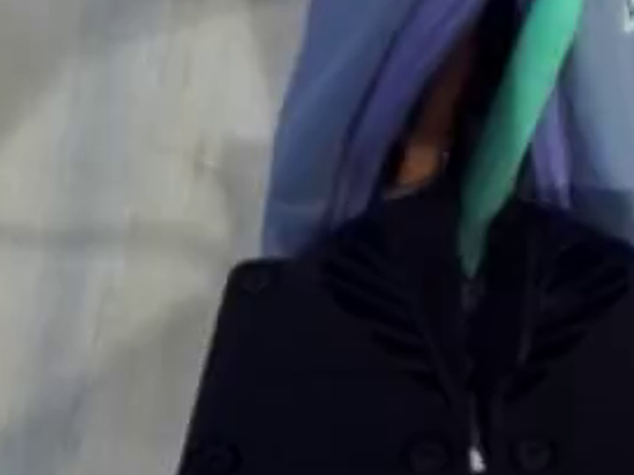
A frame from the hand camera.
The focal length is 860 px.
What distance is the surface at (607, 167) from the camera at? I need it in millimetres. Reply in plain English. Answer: The surface at (607, 167) is at a depth of 181 millimeters.
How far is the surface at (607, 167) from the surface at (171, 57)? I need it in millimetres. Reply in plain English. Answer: The segment joining the surface at (607, 167) and the surface at (171, 57) has a length of 136 millimeters.
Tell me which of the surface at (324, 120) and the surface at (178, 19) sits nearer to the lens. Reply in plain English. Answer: Between the surface at (178, 19) and the surface at (324, 120), the nearer to the camera turns out to be the surface at (324, 120).
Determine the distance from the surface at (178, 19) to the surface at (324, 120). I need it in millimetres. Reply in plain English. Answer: The vector from the surface at (178, 19) to the surface at (324, 120) has a length of 91 millimeters.
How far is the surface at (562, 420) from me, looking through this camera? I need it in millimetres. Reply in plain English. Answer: The image puts the surface at (562, 420) at a depth of 130 millimeters.
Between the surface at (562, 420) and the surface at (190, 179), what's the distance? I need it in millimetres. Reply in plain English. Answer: Taking depth into account, the surface at (562, 420) and the surface at (190, 179) are 173 millimeters apart.
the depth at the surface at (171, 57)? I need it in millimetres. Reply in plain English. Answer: The surface at (171, 57) has a depth from the camera of 259 millimeters.
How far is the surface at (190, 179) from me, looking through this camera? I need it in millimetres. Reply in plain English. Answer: The surface at (190, 179) is at a depth of 278 millimeters.
